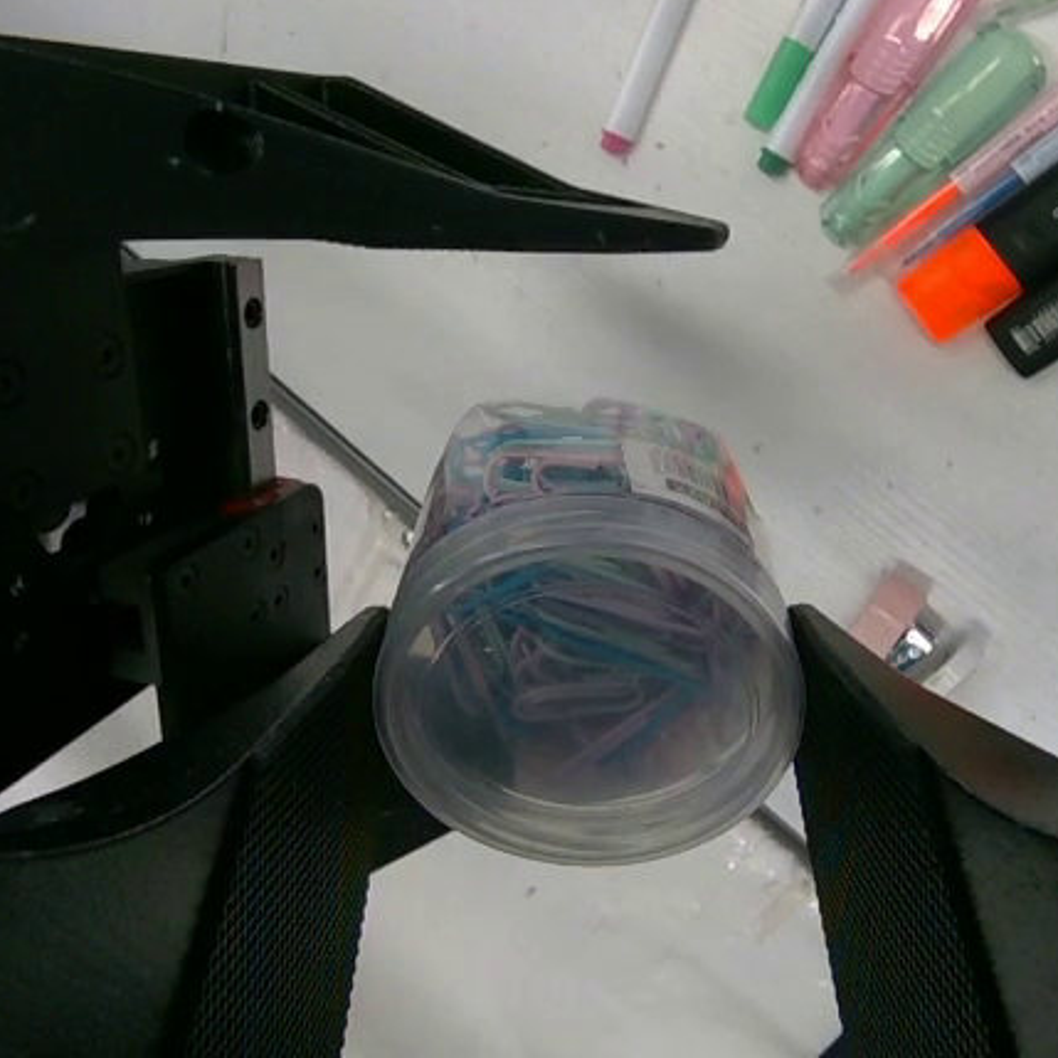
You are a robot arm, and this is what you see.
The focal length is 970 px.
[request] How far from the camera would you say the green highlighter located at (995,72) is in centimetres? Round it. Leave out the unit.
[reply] 31
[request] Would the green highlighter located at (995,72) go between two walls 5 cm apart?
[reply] yep
